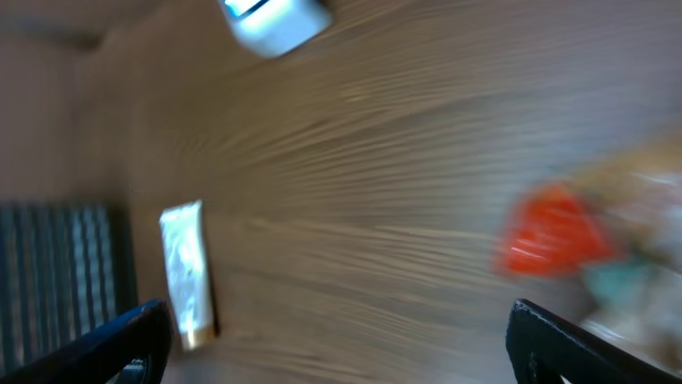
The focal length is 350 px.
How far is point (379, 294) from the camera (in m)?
0.366
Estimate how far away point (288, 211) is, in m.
0.443
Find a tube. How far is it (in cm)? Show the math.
Position in the image: (181, 218)
Opposite edges: (179, 206), (195, 348)
Size in the image = sqrt((195 - 179)^2 + (348 - 206)^2) = 143 px
Physical size ≈ 22.1 cm
Depth = focal length * physical size / size in the image = 350 * 22.1 / 143 = 54.1 cm
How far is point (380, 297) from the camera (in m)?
0.367
